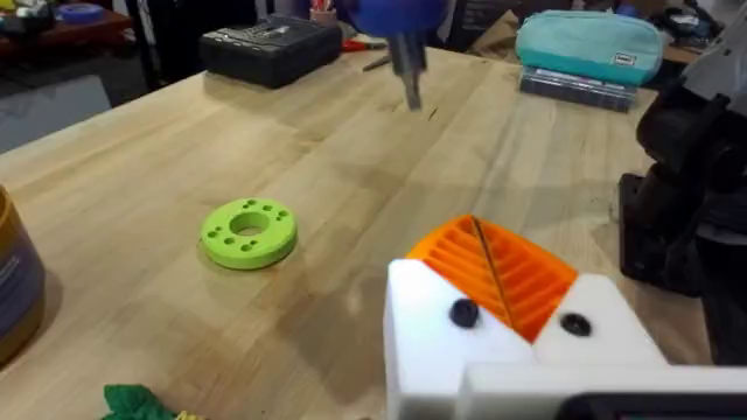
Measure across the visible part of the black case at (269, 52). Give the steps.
Physical size ≈ 26.8 cm
Edges: (207, 70), (341, 32)
Size in the image = √((341 − 207)² + (70 − 32)²) = 139 px
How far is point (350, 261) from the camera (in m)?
0.40
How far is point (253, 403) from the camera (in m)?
0.29
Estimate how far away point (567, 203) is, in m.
0.50
